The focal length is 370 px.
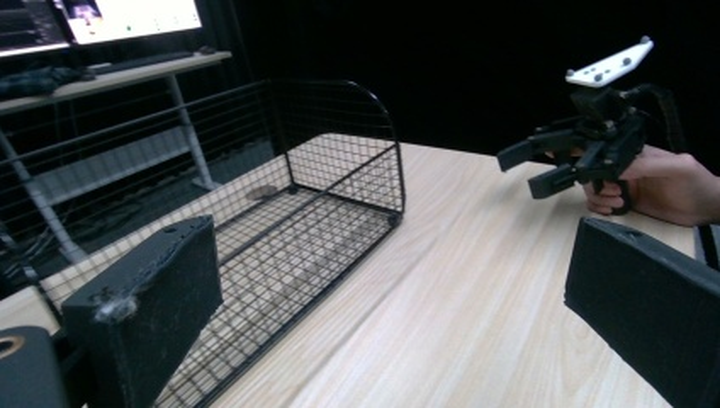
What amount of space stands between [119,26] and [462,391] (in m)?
2.097

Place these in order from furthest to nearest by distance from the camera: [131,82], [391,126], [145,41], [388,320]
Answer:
[145,41], [131,82], [391,126], [388,320]

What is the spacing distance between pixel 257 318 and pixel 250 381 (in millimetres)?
64

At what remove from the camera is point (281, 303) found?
1.172 ft

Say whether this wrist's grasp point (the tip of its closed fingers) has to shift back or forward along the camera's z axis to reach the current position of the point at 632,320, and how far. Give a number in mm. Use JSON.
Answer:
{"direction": "back", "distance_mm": 39}

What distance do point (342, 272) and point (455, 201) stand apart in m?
0.194

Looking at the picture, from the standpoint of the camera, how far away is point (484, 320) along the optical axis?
31.1cm

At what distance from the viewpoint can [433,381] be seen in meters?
0.270

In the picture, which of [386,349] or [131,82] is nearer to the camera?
[386,349]

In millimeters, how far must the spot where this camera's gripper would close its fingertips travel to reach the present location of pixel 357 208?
379

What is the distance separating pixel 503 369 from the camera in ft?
0.889

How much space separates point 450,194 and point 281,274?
0.816ft

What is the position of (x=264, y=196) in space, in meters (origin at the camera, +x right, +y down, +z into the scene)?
(-0.145, -0.012, 0.557)

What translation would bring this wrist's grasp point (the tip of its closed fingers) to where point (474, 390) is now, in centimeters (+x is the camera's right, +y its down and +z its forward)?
(7.2, 12.4, 14.7)

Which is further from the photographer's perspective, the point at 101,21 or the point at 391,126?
the point at 101,21

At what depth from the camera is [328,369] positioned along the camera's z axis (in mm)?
289

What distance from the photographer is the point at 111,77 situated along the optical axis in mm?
1471

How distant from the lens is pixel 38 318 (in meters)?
0.378

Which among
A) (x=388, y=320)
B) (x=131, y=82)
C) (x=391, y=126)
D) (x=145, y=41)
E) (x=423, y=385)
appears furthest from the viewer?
(x=145, y=41)

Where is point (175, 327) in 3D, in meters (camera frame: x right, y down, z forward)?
(-0.035, 0.024, 0.070)

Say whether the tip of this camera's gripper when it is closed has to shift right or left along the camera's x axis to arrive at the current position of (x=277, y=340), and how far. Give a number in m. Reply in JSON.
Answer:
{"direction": "left", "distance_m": 0.081}

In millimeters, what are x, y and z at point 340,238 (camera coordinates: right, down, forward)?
(-23, 41, 438)

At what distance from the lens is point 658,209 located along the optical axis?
39.2cm

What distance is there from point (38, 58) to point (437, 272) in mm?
2028

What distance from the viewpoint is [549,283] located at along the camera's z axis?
33.9 cm

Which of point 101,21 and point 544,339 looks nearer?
point 544,339

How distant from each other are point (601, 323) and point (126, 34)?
2171 mm
